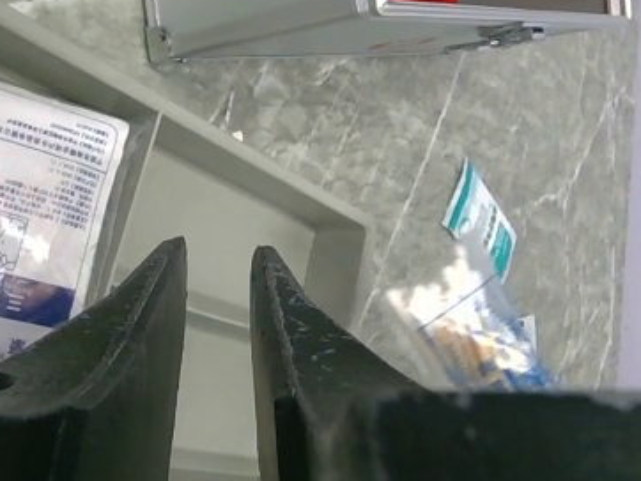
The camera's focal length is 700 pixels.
which of the point at [305, 319] and the point at [404, 11] does the camera see from farther away
Answer: The point at [404, 11].
Next: the point at [429, 329] or the point at [388, 9], which is closer to the camera?
Answer: The point at [388, 9].
Now determine: the point at [18, 386] or the point at [475, 15], which is farther from the camera?
Answer: The point at [475, 15].
the depth at the point at [211, 151]?
Answer: About 28.5 cm.
Let me check the distance from the point at [305, 319] to the point at [404, 11].
Answer: About 15.0 cm.
For the log: distance between the point at [18, 386] and the point at [475, 15]?
Answer: About 22.9 cm.
